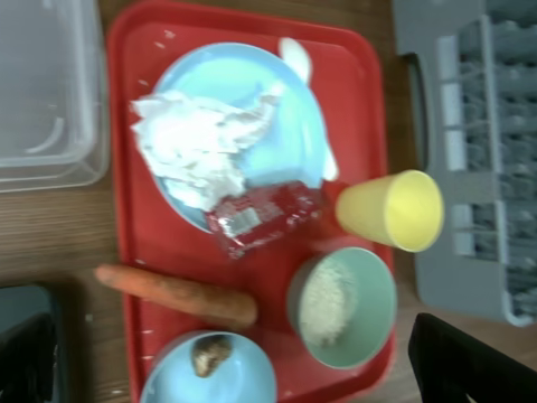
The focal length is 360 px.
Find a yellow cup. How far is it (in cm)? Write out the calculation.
Position in the image: (378, 219)
Opposite edges: (336, 211), (442, 211)
Size in the image = 442 - 336 = 106 px
Actual size ≈ 10.2 cm
Depth = focal length × actual size / size in the image = 360 × 10.2 / 106 = 34.6 cm
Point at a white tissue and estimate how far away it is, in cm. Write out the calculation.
Position in the image: (195, 130)
Opposite edges: (206, 99), (212, 208)
Size in the image = √((212 - 206)² + (208 - 99)²) = 109 px
Actual size ≈ 9.6 cm
Depth = focal length × actual size / size in the image = 360 × 9.6 / 109 = 31.7 cm
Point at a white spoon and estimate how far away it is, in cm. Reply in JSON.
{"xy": [292, 52], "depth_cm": 37.5}
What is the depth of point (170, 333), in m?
0.33
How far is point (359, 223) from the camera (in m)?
0.36
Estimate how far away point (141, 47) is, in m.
0.32
